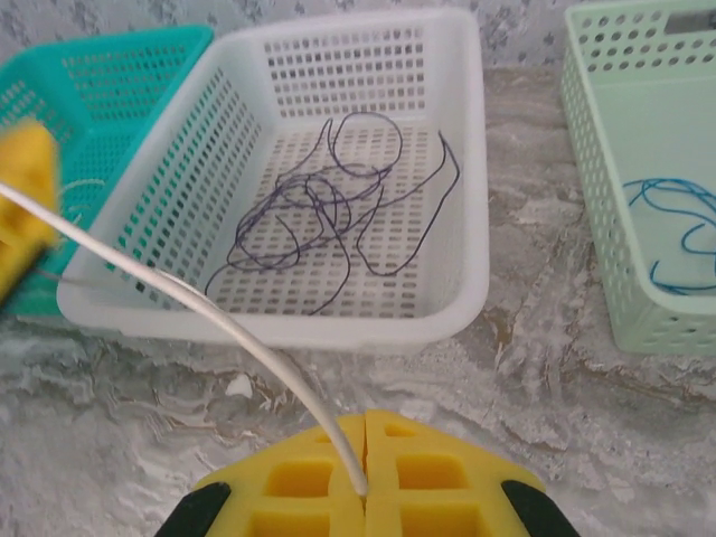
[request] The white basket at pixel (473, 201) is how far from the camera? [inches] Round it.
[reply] 10 inches, roughly.
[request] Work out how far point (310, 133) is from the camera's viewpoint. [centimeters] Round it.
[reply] That's 49 centimeters.
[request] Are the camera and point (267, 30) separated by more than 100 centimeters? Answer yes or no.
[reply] no
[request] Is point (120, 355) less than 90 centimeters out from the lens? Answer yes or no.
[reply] yes
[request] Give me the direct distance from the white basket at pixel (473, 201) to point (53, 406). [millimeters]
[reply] They're about 356 millimeters apart.
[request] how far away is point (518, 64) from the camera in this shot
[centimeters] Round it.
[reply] The camera is 53 centimeters from point (518, 64).
